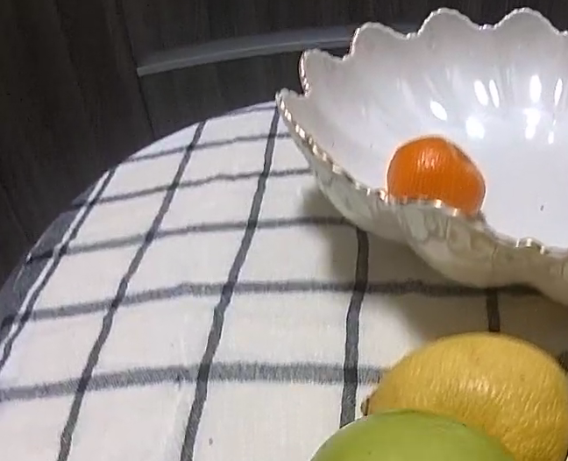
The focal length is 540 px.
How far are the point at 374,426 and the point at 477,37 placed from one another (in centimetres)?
34.5

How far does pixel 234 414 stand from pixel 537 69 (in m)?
0.318

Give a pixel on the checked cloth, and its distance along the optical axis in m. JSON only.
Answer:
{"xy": [137, 322], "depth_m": 0.253}

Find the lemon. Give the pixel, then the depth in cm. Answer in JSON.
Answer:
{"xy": [479, 396], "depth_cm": 13.1}

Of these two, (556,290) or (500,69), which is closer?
(556,290)

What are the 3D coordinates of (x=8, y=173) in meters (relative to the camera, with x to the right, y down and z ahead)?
(-0.576, -0.145, 1.019)

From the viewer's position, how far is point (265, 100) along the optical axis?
880mm

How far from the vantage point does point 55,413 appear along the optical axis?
0.217 metres

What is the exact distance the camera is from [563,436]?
0.416 feet

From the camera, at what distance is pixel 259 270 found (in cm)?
26.8

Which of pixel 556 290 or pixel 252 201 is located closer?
pixel 556 290

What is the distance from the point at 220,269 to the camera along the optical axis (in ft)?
0.898

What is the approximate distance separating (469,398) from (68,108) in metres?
0.951

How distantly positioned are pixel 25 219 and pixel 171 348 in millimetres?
1001

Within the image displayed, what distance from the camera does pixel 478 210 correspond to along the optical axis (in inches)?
9.58

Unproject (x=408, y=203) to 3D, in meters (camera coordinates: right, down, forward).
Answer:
(0.041, -0.009, 0.178)

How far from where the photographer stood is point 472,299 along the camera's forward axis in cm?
22.7

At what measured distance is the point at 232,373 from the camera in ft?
0.708

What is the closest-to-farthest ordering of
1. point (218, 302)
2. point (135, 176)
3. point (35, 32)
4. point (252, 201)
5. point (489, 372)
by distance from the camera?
point (489, 372), point (218, 302), point (252, 201), point (135, 176), point (35, 32)
